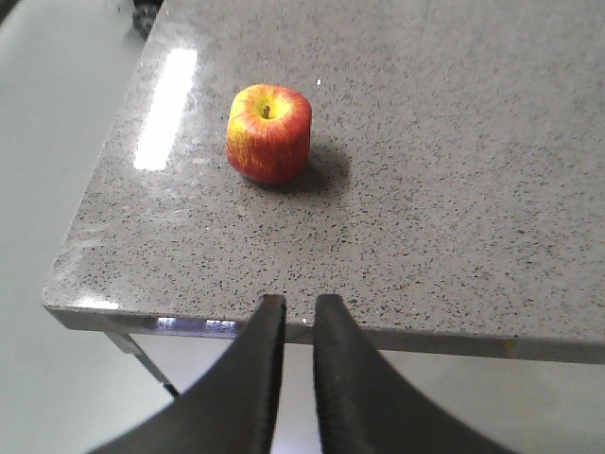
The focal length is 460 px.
Q1. narrower than 10 centimetres, the apple?
A1. Yep.

